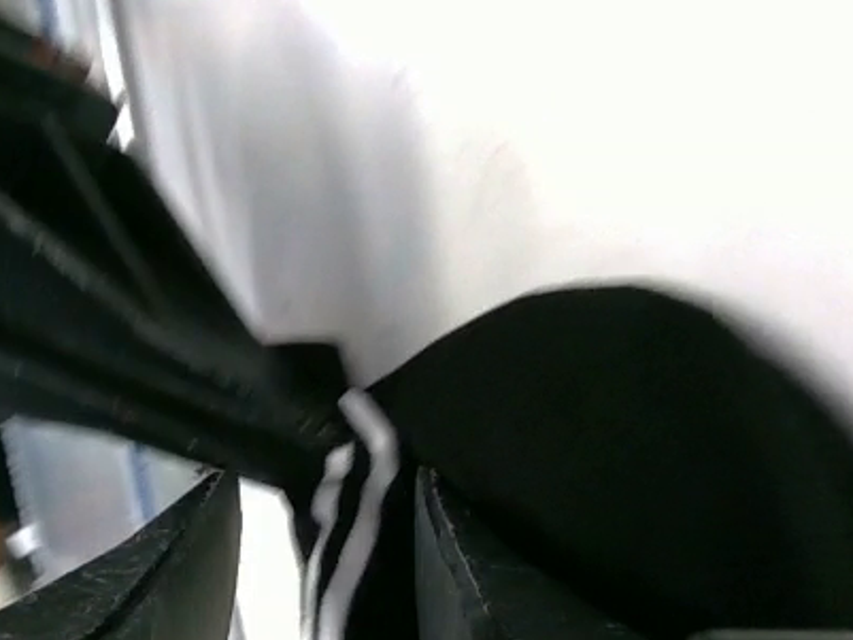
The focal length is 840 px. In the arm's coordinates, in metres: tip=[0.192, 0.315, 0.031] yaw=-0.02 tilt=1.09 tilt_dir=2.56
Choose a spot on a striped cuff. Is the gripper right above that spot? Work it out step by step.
Striped cuff: pixel (343, 587)
Where the gripper would land: (334, 490)
Offset right in the image ≈ 0.009 m
Offset up in the image ≈ -0.014 m
Image right, in the arm's axes = (cos(yaw), sin(yaw)) = (cos(-0.02), sin(-0.02)) = (1.000, -0.020)
Image up, in the arm's axes = (-sin(yaw), cos(yaw)) = (0.020, 1.000)
Move = offset right × image right + offset up × image up = 0.009 × (1.000, -0.020) + (-0.014) × (0.020, 1.000) = (0.009, -0.014) m
Goal = tip + move = (0.192, 0.315) + (0.009, -0.014) = (0.201, 0.301) m
Distance to move = √(0.009² + (-0.014)²) = 0.017 m
Lined up (within 0.02 m)? 0.017 < 0.02, so yes
